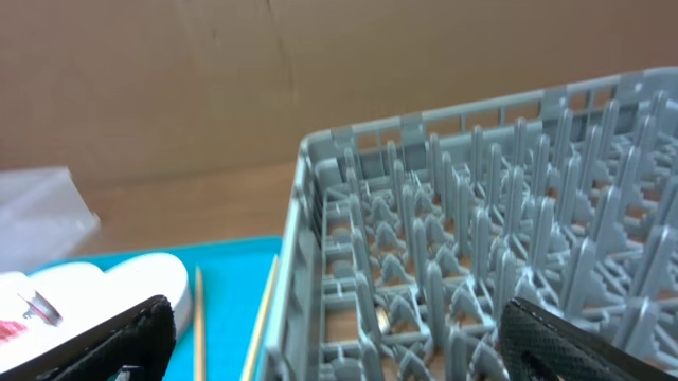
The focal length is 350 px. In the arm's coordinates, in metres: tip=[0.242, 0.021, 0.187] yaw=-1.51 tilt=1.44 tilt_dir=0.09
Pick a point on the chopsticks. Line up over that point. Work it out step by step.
Chopsticks: pixel (198, 328)
Spot straight below the gripper: below the picture
Offset right in the picture ≈ -0.182 m
Offset up in the picture ≈ 0.156 m
Picture right, in the arm's axes = (cos(yaw), sin(yaw)) = (cos(-1.51), sin(-1.51)) = (0.061, -0.998)
Picture up, in the arm's axes = (-sin(yaw), cos(yaw)) = (0.998, 0.061)
Move = offset right × picture right + offset up × picture up = -0.182 × (0.061, -0.998) + 0.156 × (0.998, 0.061) = (0.145, 0.191) m
Target = tip + move = (0.242, 0.021) + (0.145, 0.191) = (0.387, 0.212) m
Length of the move = √(0.145² + 0.191²) = 0.240 m
Lined up to begin with (within 0.02 m)? 0.240 ≥ 0.02, so no
